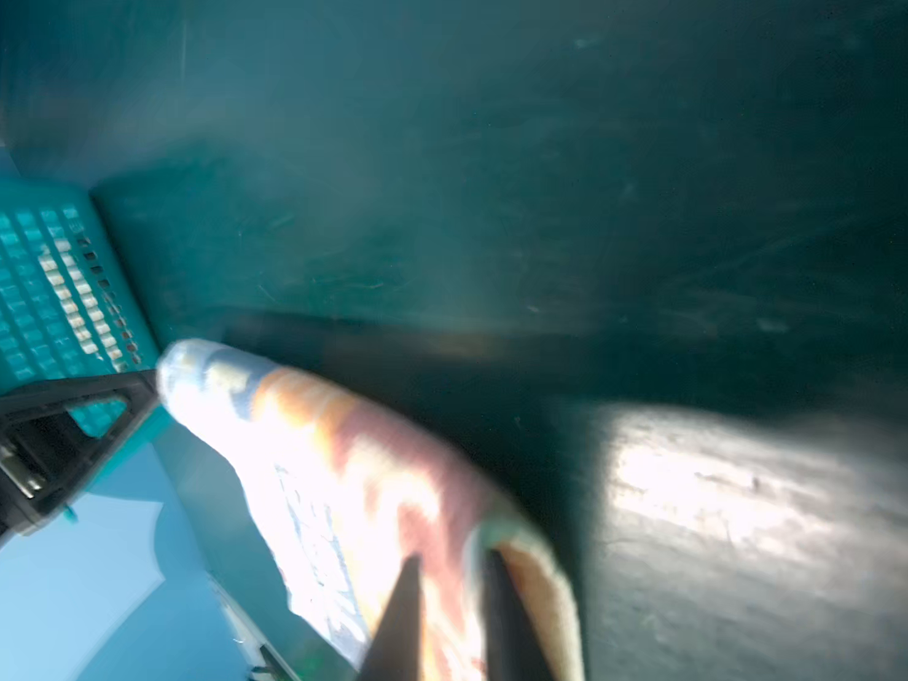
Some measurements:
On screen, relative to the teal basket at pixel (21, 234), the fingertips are lower.
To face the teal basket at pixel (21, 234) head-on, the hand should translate 29.5 centimeters left and 2.2 centimeters up.
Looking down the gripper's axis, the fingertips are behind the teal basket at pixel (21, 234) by 23.5 centimeters.
